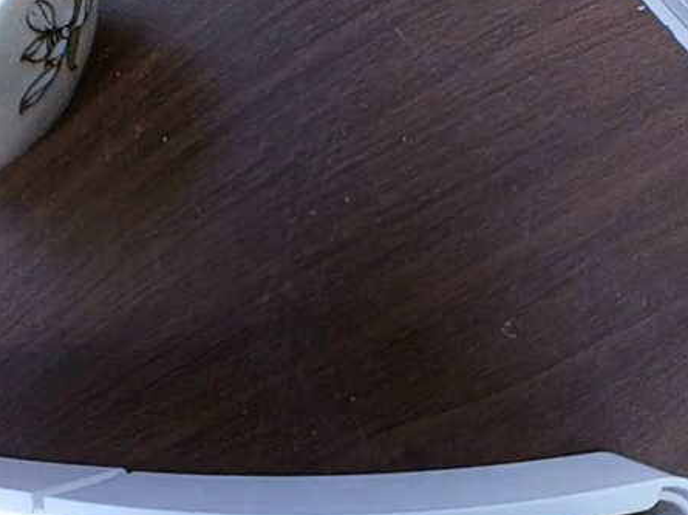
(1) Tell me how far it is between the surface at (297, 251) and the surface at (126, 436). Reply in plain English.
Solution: A straight line from the surface at (297, 251) to the surface at (126, 436) would be 0.072m long.
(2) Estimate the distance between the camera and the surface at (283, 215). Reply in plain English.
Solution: The z-distance from the camera to the surface at (283, 215) is 0.140m.
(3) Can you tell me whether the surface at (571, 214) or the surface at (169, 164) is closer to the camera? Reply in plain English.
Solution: Out of the surface at (571, 214) and the surface at (169, 164), closest to the camera is the surface at (571, 214).
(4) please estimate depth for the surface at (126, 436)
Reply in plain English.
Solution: Along the camera's viewing axis, the surface at (126, 436) is 0.134m out.
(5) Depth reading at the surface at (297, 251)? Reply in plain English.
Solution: Judging by eye, the surface at (297, 251) is 0.137m from the camera.
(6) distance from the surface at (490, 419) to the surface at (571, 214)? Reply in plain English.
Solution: The estimated distance from the surface at (571, 214) to the surface at (490, 419) is 0.057m.
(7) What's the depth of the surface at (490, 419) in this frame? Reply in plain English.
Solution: In this image, the depth of the surface at (490, 419) is roughly 0.120m.
